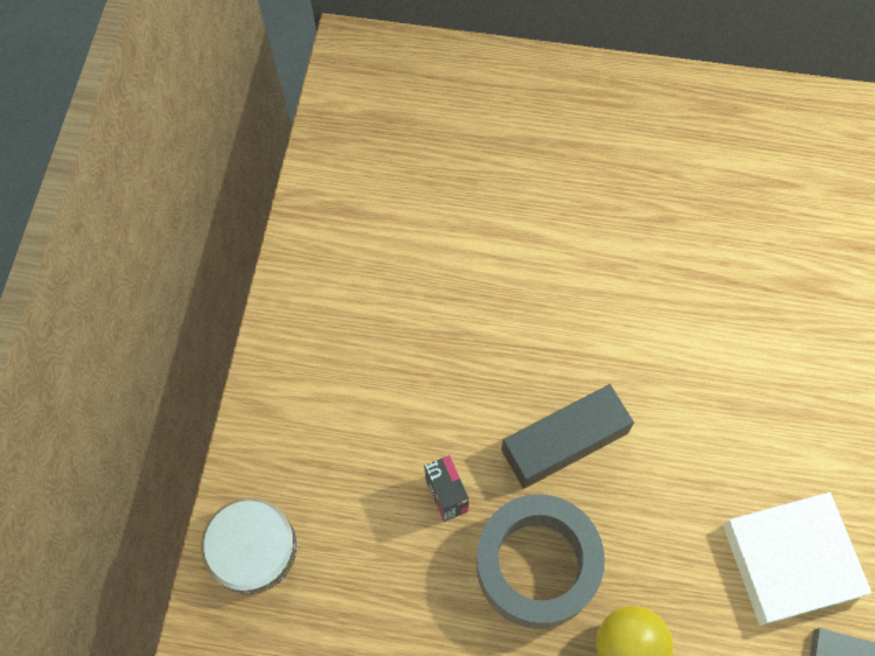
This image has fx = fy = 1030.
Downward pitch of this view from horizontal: 68°
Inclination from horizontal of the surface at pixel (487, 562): 0°
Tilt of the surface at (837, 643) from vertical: 90°
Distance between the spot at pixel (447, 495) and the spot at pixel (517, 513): 0.066 m
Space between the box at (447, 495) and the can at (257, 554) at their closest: 0.134 m
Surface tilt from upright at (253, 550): 90°
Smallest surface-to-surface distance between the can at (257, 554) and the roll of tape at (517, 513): 0.169 m
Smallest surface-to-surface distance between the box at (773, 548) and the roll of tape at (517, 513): 0.124 m
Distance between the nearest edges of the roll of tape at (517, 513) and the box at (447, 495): 0.025 m
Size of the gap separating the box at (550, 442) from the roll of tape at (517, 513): 0.016 m
